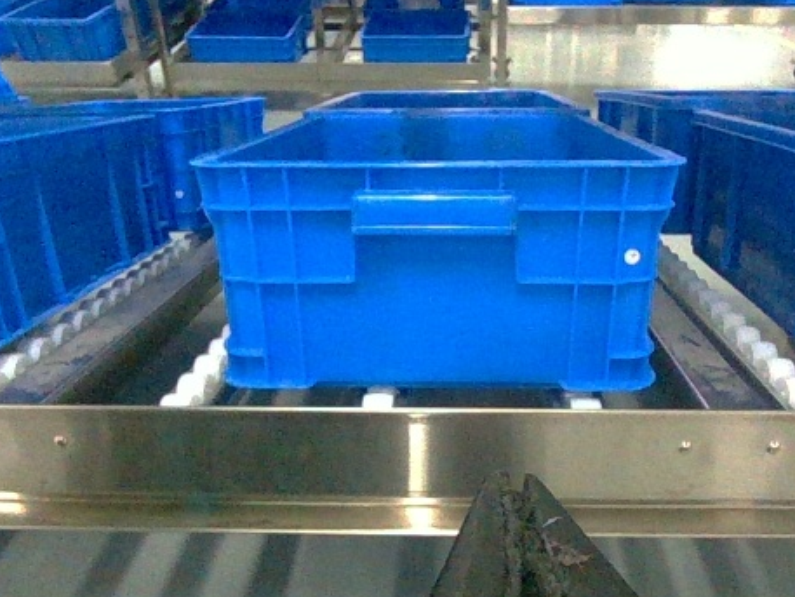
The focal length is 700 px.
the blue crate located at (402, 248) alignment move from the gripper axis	left 3.9 centimetres; down 9.9 centimetres
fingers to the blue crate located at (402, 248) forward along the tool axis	36.3 centimetres
